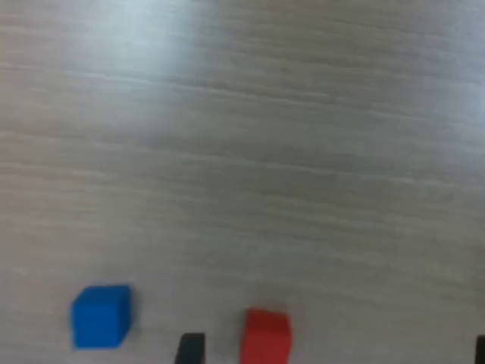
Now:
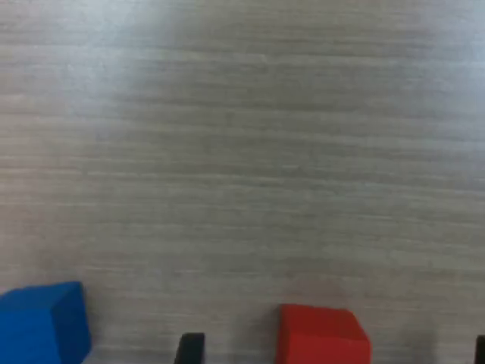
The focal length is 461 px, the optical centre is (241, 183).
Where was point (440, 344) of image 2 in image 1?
[343, 338]
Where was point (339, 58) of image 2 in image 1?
[296, 166]
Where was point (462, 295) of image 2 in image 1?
[358, 310]
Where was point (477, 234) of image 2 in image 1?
[370, 276]
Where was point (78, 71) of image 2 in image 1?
[140, 162]
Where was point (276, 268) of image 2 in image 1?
[249, 286]
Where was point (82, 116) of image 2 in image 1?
[140, 188]
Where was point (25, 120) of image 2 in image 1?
[106, 187]
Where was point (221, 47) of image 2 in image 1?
[226, 154]
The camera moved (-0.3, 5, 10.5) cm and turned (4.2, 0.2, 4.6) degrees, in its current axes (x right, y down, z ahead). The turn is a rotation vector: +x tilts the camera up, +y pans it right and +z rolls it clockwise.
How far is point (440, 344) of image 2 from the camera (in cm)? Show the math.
In image 1: (343, 338)
Lens distortion: small
Corrected for the turn = (343, 338) rotated by (-4.2, -0.2, -4.6) degrees = (358, 367)
Disparity in x = 358 - 440 = -82 px
Pixels from centre = 358 - 241 = 117 px
Depth = (focal length * move right - pixels from centre * move ahead) / disparity = (461 * (-0.3) - 117 * 10.5) / (-82) = (-138.3 - 1228.5) / (-82) = -1366.8 / (-82) = 16.7 cm
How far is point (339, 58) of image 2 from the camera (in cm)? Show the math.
In image 1: (296, 166)
Lens distortion: small
Corrected for the turn = (296, 166) rotated by (-4.2, -0.2, -4.6) degrees = (294, 195)
Disparity in y = 195 - 58 = 137 px
Pixels from centre = 195 - 183 = 12 px
Depth = (focal length * move down - pixels from centre * move ahead) / disparity = (461 * 5 - 12 * 10.5) / 137 = (2305 - 126) / 137 = 2179 / 137 = 15.9 cm
